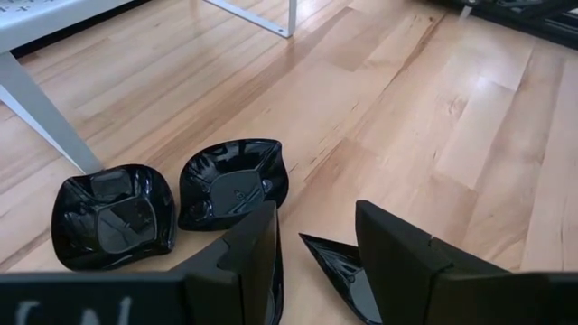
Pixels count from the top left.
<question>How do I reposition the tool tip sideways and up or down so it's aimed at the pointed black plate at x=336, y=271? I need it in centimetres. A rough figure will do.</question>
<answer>right: 2 cm / down: 9 cm</answer>
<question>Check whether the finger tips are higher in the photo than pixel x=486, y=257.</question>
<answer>yes</answer>
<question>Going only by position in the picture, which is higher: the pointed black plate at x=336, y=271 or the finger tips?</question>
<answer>the finger tips</answer>
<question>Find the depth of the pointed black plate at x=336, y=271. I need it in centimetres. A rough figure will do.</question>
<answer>roughly 22 cm</answer>
